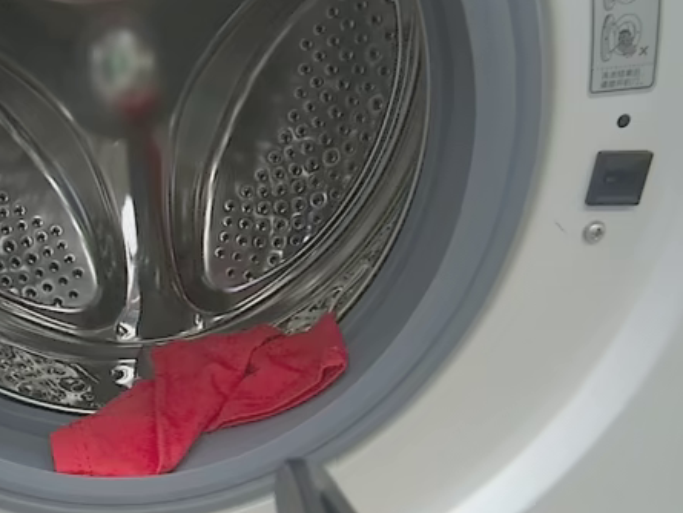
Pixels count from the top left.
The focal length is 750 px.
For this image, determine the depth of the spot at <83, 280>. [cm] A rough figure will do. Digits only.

60

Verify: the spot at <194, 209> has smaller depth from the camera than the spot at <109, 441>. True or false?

false

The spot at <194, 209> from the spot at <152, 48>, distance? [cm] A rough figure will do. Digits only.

13

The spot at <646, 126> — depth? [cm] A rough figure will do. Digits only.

30

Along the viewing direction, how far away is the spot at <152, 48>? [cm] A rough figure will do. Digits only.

55

